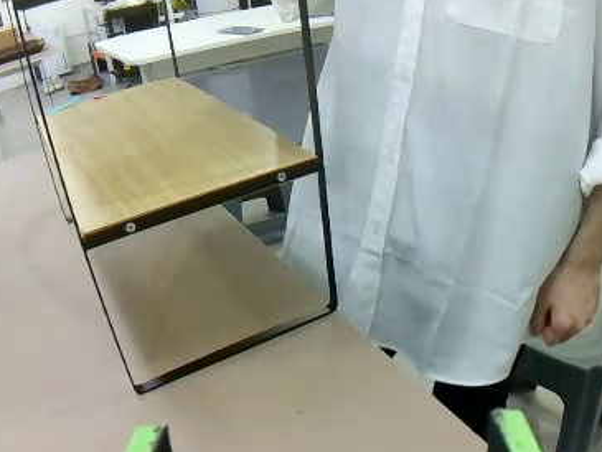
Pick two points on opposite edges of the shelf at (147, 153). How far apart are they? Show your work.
True span ≈ 19.5 cm
Edge pixels: (63, 180), (254, 120)
Span in the image = √((254 − 63)² + (180 − 120)²) = 200 px
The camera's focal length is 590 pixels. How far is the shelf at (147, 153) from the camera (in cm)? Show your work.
Distance from the camera = focal length × true span / span in the image = 590 × 19.5 / 200 = 57.5 cm
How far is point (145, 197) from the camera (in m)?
0.46
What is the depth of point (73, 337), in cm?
57.7
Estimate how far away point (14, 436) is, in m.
0.46
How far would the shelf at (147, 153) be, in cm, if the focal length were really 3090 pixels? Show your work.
Distance from the camera = focal length × true span / span in the image = 3090 × 19.5 / 200 = 301.3 cm
